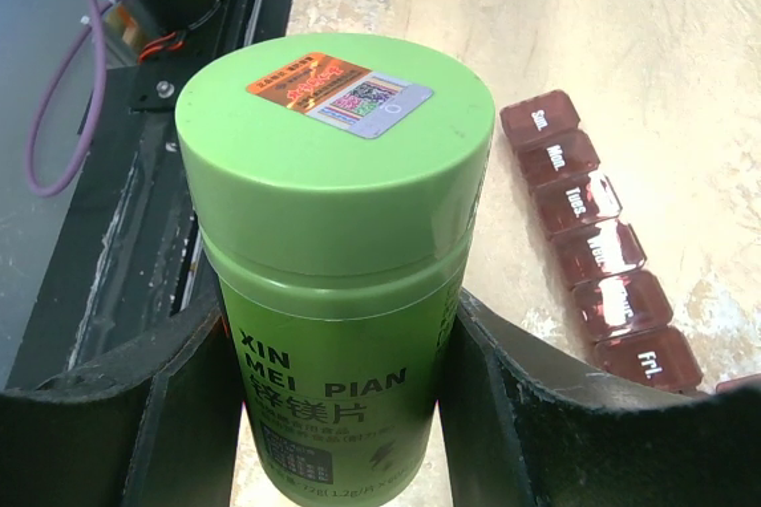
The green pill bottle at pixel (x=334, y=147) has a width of 1.7 inches.
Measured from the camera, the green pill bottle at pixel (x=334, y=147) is 2.8 inches away.
